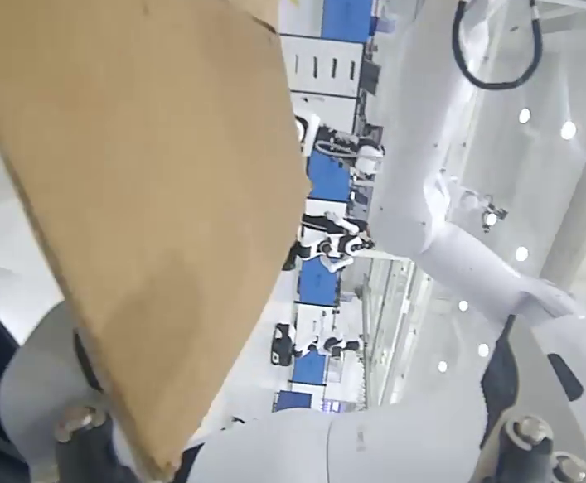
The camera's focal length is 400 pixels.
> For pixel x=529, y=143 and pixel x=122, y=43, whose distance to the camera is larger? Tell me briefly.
Pixel x=529, y=143 is deeper.
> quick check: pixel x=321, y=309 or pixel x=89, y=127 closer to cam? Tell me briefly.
Closer: pixel x=89, y=127
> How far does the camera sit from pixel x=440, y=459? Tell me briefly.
Approximately 33.7 centimeters.
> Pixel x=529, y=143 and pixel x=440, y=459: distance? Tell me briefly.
Roughly 677.9 centimeters.
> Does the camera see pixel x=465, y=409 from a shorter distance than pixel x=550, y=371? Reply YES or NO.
NO
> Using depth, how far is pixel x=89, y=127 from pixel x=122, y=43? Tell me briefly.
My estimate is 3.0 centimeters.
